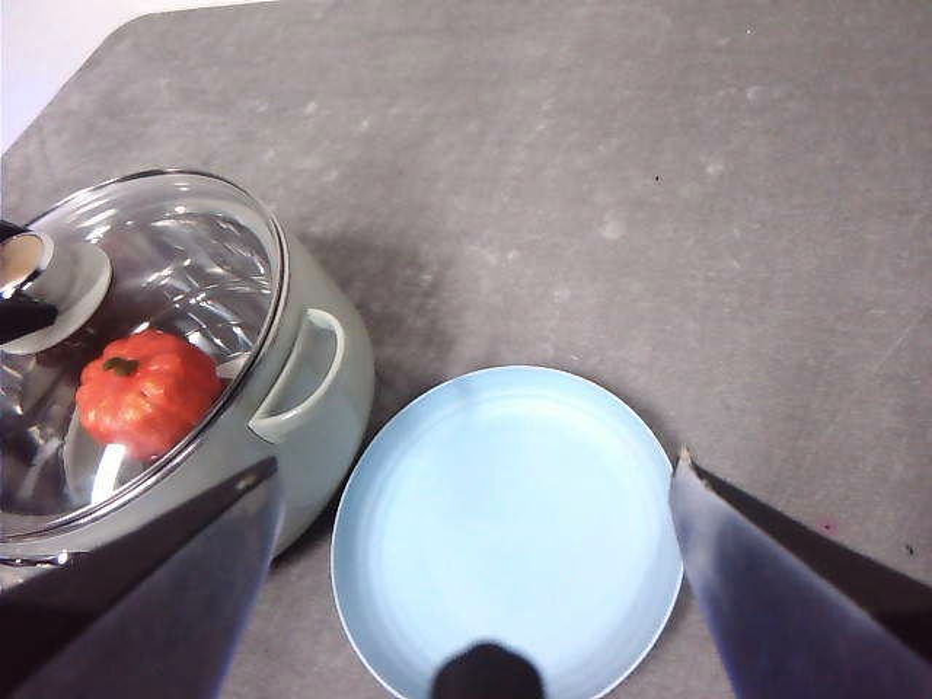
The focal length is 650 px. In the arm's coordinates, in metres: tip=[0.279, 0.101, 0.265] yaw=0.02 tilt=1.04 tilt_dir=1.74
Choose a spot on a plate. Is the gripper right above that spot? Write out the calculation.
Plate: pixel (510, 532)
Going straight down, the gripper lands at: (592, 696)
Offset right in the image ≈ -0.039 m
Offset up in the image ≈ 0.085 m
Image right, in the arm's axes = (cos(yaw), sin(yaw)) = (cos(0.02), sin(0.02)) = (1.000, 0.020)
Image up, in the arm's axes = (-sin(yaw), cos(yaw)) = (-0.020, 1.000)
Move = offset right × image right + offset up × image up = -0.039 × (1.000, 0.020) + 0.085 × (-0.020, 1.000) = (-0.041, 0.084) m
New position = tip + move = (0.279, 0.101) + (-0.041, 0.084) = (0.238, 0.185) m
Distance to move = √((-0.041)² + 0.084²) = 0.093 m
Lined up (within 0.02 m)? 0.093 ≥ 0.02, so no
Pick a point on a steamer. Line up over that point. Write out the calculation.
Steamer: pixel (328, 395)
Going straight down, the gripper lands at: (592, 696)
Offset right in the image ≈ -0.108 m
Offset up in the image ≈ 0.116 m
Image right, in the arm's axes = (cos(yaw), sin(yaw)) = (cos(0.02), sin(0.02)) = (1.000, 0.020)
Image up, in the arm's axes = (-sin(yaw), cos(yaw)) = (-0.020, 1.000)
Move = offset right × image right + offset up × image up = -0.108 × (1.000, 0.020) + 0.116 × (-0.020, 1.000) = (-0.110, 0.114) m
New position = tip + move = (0.279, 0.101) + (-0.110, 0.114) = (0.169, 0.215) m
Distance to move = √((-0.110)² + 0.114²) = 0.158 m
Lined up before the move (within 0.02 m)? 0.158 ≥ 0.02, so no
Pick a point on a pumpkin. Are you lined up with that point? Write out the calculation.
Pumpkin: pixel (147, 391)
Going straight down, the gripper lands at: (592, 696)
Offset right in the image ≈ -0.229 m
Offset up in the image ≈ 0.147 m
Image right, in the arm's axes = (cos(yaw), sin(yaw)) = (cos(0.02), sin(0.02)) = (1.000, 0.020)
Image up, in the arm's axes = (-sin(yaw), cos(yaw)) = (-0.020, 1.000)
Move = offset right × image right + offset up × image up = -0.229 × (1.000, 0.020) + 0.147 × (-0.020, 1.000) = (-0.232, 0.142) m
New position = tip + move = (0.279, 0.101) + (-0.232, 0.142) = (0.047, 0.243) m
Distance to move = √((-0.232)² + 0.142²) = 0.272 m
Lined up (within 0.02 m)? 0.272 ≥ 0.02, so no
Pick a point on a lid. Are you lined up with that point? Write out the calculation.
Lid: pixel (176, 278)
Going straight down, the gripper lands at: (592, 696)
Offset right in the image ≈ -0.252 m
Offset up in the image ≈ 0.251 m
Image right, in the arm's axes = (cos(yaw), sin(yaw)) = (cos(0.02), sin(0.02)) = (1.000, 0.020)
Image up, in the arm's axes = (-sin(yaw), cos(yaw)) = (-0.020, 1.000)
Move = offset right × image right + offset up × image up = -0.252 × (1.000, 0.020) + 0.251 × (-0.020, 1.000) = (-0.257, 0.246) m
New position = tip + move = (0.279, 0.101) + (-0.257, 0.246) = (0.022, 0.347) m
Distance to move = √((-0.257)² + 0.246²) = 0.356 m
Lined up (within 0.02 m)? 0.356 ≥ 0.02, so no
